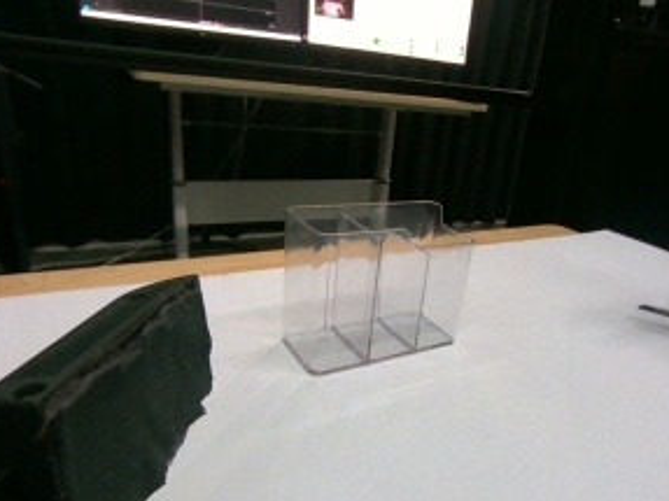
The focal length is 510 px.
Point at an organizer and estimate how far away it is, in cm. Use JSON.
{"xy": [376, 257], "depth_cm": 33.4}
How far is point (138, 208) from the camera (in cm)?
205.6
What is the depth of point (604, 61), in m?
1.53
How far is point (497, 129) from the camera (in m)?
2.72
